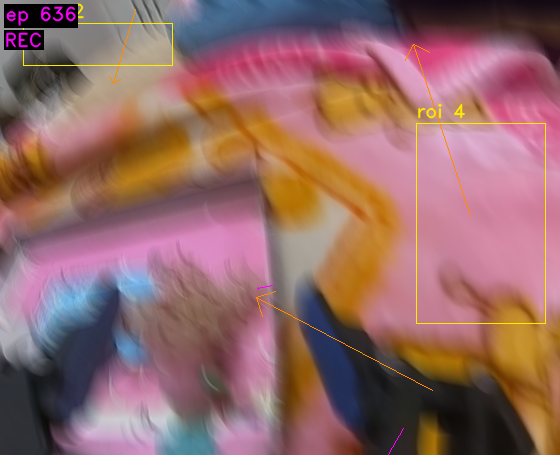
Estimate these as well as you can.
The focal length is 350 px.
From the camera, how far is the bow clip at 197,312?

20.2 centimeters

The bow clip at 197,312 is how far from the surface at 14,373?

14.2 centimeters

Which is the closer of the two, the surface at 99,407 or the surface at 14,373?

the surface at 14,373

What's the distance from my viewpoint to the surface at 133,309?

20.8 centimeters

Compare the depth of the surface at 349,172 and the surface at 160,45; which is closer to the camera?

the surface at 349,172

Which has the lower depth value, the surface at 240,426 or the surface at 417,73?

the surface at 240,426

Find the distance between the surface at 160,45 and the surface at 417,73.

97.2 centimeters

